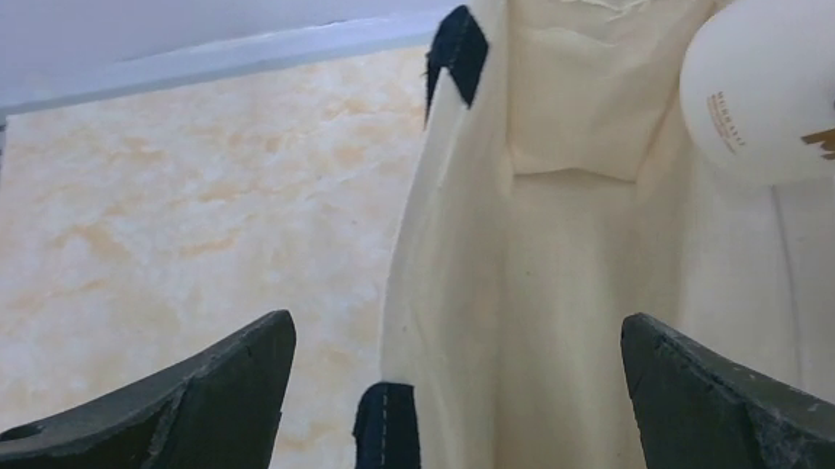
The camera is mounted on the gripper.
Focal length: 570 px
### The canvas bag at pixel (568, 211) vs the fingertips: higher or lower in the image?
Higher

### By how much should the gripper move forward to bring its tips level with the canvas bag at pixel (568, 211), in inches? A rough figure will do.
11 in

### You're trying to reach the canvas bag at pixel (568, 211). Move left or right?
Right

